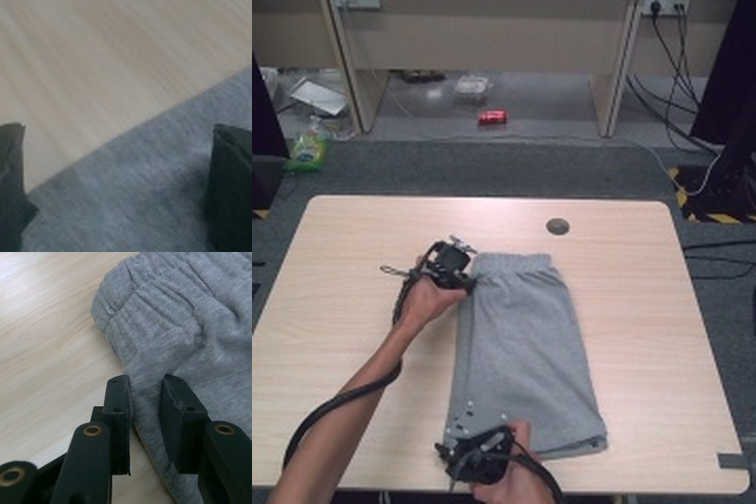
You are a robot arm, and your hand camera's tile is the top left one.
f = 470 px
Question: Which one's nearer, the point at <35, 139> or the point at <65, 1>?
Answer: the point at <35, 139>

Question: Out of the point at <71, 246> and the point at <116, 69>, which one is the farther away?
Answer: the point at <116, 69>

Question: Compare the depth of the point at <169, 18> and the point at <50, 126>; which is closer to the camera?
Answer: the point at <50, 126>

